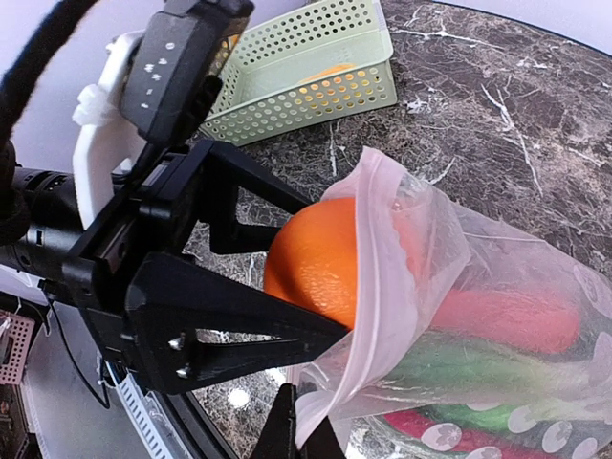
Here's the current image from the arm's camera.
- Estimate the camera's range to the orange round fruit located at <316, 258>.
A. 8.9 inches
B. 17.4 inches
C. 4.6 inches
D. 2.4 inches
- C.
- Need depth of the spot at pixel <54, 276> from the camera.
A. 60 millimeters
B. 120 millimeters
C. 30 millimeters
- B.
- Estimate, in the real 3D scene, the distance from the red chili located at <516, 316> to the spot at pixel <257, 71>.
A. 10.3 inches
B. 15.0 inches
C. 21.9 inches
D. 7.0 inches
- C.
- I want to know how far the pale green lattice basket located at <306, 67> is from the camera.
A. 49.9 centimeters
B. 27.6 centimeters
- A.
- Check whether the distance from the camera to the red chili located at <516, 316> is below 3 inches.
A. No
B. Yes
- A.
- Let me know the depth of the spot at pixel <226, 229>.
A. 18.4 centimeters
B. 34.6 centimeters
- A.
